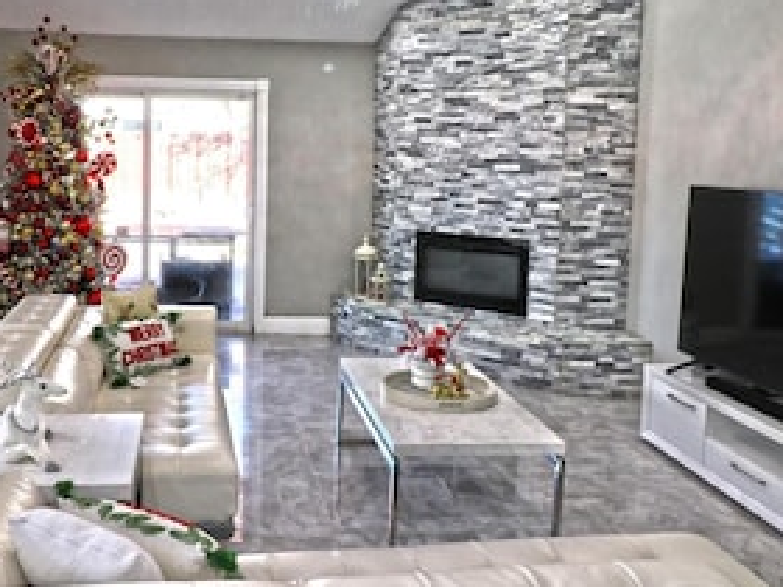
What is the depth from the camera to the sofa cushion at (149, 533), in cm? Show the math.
Edges: (53, 498), (243, 574)
Real size across the view ~ 41.2 cm
Size in the image = sqrt((243 - 53)**2 + (574 - 498)**2) = 205 px
Focal length ~ 860 px
Depth = focal length * real size / size in the image = 860 * 41.2 / 205 = 172.8 cm
